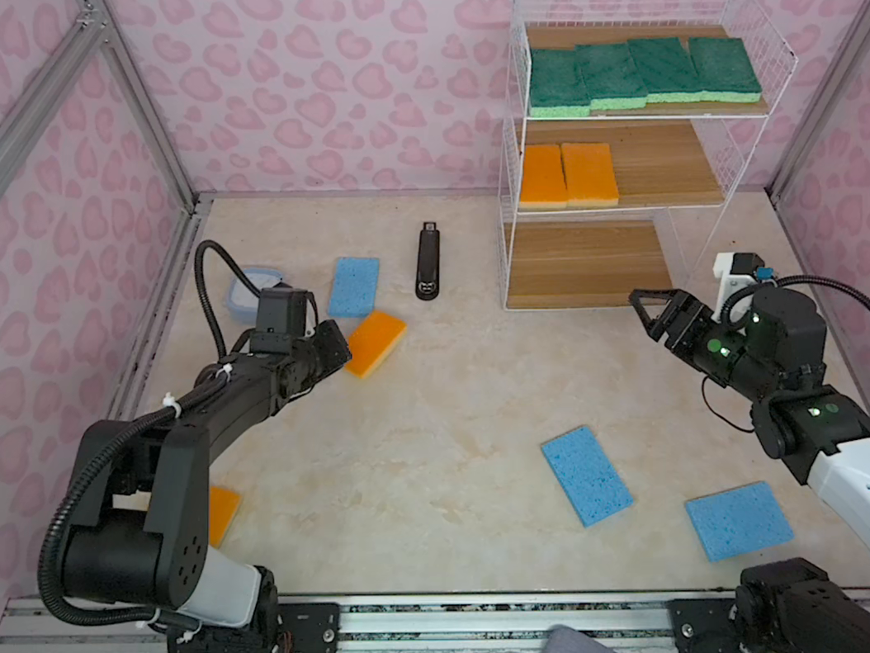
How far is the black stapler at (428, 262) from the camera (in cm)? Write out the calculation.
Edge pixels: (428, 222), (428, 302)
Physical size ≈ 14.9 cm
Size in the image = 302 - 222 = 80 px
Focal length ≈ 620 px
Depth = focal length × physical size / size in the image = 620 × 14.9 / 80 = 115.5 cm
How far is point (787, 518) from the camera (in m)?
0.83
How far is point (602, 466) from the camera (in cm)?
87.1
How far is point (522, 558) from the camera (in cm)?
81.2
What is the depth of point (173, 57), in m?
1.03
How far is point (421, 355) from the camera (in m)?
1.00
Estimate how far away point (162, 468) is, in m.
0.46
